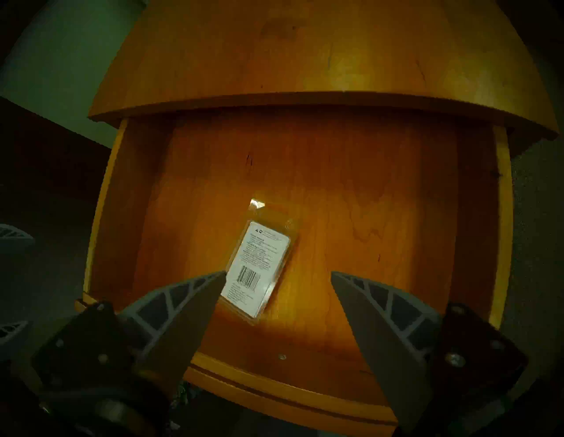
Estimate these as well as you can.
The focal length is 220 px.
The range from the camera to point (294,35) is 0.183 metres.
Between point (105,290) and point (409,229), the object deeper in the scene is point (105,290).
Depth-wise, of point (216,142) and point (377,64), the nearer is point (377,64).
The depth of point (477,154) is 0.176 metres.
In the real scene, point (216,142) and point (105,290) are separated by 0.263 metres, point to point.
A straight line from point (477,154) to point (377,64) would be 0.131 metres long.
